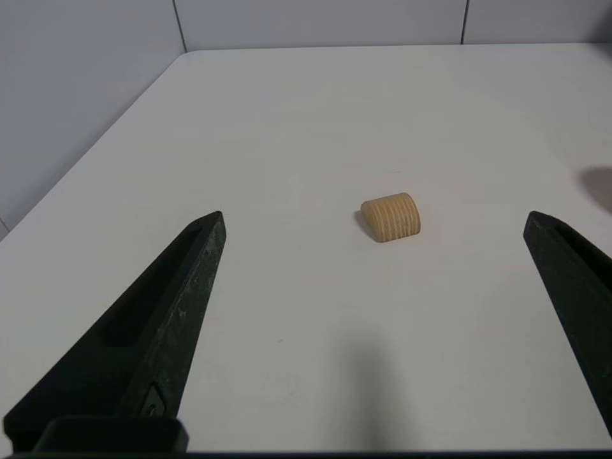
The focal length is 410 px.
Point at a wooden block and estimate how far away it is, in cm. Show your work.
Position in the image: (391, 217)
Edge pixels: (367, 223), (417, 210)
Size in the image = sqrt((417 - 367)^2 + (223 - 210)^2) = 52 px
True size ≈ 3.7 cm
Depth = focal length * true size / size in the image = 410 * 3.7 / 52 = 29.2 cm
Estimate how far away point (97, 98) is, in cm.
43.6
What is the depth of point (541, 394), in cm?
21.5
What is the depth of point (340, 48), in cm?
60.5
